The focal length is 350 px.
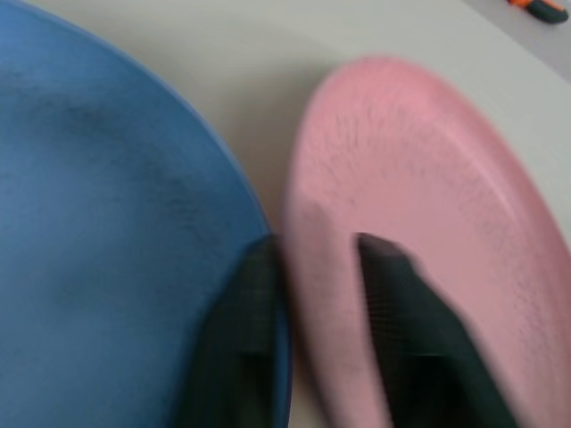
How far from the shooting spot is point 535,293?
0.195m

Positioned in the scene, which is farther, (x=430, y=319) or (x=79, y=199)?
(x=79, y=199)

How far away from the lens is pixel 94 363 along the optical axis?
9.2 cm

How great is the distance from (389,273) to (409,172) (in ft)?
0.376

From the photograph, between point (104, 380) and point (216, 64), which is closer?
point (104, 380)

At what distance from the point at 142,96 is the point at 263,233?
5.9 centimetres

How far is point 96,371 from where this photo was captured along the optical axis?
9.1 cm

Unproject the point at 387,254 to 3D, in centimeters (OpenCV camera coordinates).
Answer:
(2.5, 0.9, 8.5)

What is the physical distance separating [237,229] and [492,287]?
0.148m

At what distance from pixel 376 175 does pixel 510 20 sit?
319 millimetres

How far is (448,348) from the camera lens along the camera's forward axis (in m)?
0.063

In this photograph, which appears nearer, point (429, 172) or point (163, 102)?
point (163, 102)

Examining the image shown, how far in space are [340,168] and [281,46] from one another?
0.254 ft

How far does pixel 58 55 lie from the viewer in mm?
105

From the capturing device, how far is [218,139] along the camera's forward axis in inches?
4.65

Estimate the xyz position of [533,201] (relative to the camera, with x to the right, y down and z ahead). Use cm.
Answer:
(15.2, -0.9, 21.3)

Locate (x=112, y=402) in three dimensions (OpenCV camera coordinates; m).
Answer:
(-0.044, 0.048, 0.090)

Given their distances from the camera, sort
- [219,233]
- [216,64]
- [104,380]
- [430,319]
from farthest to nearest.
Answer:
[216,64] → [219,233] → [104,380] → [430,319]

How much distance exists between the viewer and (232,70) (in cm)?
15.8

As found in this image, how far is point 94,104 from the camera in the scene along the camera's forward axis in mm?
112

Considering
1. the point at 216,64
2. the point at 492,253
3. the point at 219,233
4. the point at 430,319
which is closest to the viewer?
the point at 430,319

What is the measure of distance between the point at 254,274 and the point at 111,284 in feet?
0.165

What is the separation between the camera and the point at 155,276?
10.8 centimetres
